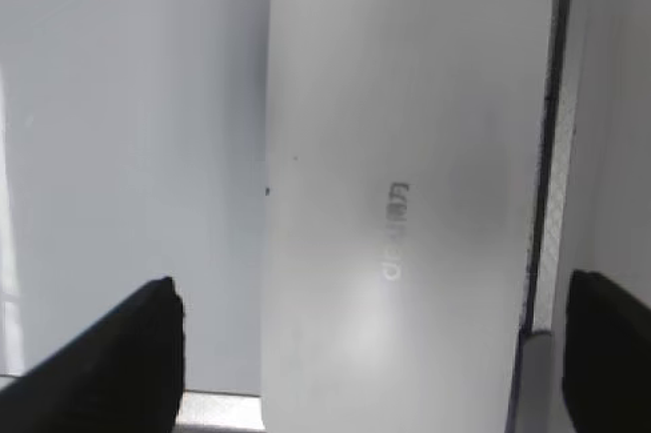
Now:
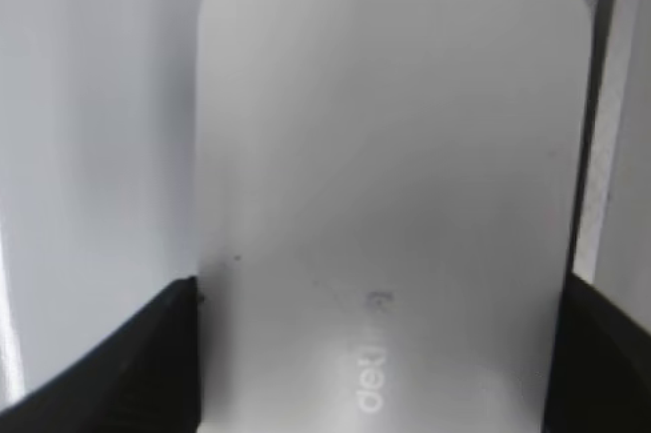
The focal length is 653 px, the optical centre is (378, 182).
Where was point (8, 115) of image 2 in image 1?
[114, 79]
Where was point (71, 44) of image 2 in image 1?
[165, 23]
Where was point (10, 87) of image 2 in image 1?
[117, 57]
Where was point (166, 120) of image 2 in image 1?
[234, 81]
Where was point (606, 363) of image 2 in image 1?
on the gripper
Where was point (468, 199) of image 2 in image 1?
[464, 107]
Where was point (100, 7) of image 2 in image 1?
out of view
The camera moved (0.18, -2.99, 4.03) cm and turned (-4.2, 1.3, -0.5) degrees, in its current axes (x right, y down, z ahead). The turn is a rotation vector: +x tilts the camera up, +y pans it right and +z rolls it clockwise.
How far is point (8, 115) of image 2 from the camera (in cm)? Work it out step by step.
Same point in image 1: (114, 79)
Lens distortion: small
Without the rotation = (114, 79) rotated by (4.2, -1.3, 0.5) degrees = (94, 26)
Parallax in y = 26 - 115 = -89 px
Pixels from centre = 26 - 182 = -156 px
Depth = (focal length * move down - pixels from centre * move ahead) / parallax = (653 * (-2.99) - (-156) * 4.03) / (-89) = (-1952.47 - (-628.68)) / (-89) = -1323.79 / (-89) = 14.9 cm
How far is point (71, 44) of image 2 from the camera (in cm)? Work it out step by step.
Same point in image 1: (165, 23)
Lens distortion: small
Without the rotation = (165, 23) rotated by (4.2, -1.3, 0.5) degrees = (145, -32)
Parallax in y = -32 - 44 = -76 px
Pixels from centre = -32 - 182 = -214 px
Depth = (focal length * move down - pixels from centre * move ahead) / parallax = (653 * (-2.99) - (-214) * 4.03) / (-76) = (-1952.47 - (-862.42)) / (-76) = -1090.05 / (-76) = 14.3 cm
